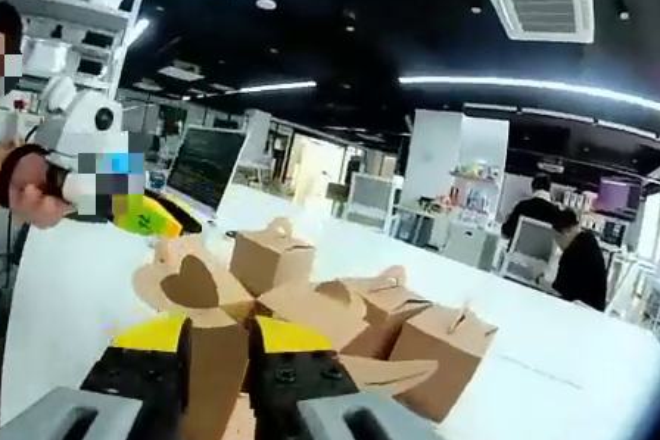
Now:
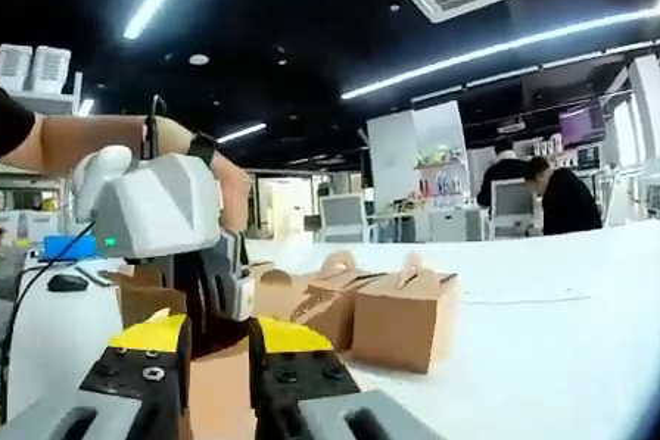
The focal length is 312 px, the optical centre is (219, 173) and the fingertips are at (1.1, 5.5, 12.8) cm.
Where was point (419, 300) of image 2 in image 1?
[465, 353]
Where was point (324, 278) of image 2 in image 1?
[375, 291]
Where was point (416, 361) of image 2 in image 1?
[436, 405]
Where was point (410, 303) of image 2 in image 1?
[454, 351]
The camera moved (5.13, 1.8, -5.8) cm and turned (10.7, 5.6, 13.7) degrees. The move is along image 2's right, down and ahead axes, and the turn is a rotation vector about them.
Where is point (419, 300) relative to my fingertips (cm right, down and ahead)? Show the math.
Match in image 1: (465, 353)
Lens distortion: too large to triangulate
Depth by eye ≈ 23.0 cm
Right of the camera ≈ 18.7 cm
Down from the camera ≈ 12.0 cm
Offset = (right, down, depth) − fingertips = (18.7, 12.0, 23.0) − (1.1, 5.5, 12.8) = (17.6, 6.5, 10.2) cm
Between the fingers? no
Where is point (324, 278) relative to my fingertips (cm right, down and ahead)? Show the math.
Match in image 1: (375, 291)
Lens distortion: too large to triangulate
Depth by eye ≈ 35.7 cm
Right of the camera ≈ 13.1 cm
Down from the camera ≈ 13.2 cm
Offset = (right, down, depth) − fingertips = (13.1, 13.2, 35.7) − (1.1, 5.5, 12.8) = (12.0, 7.7, 22.9) cm
Between the fingers? no
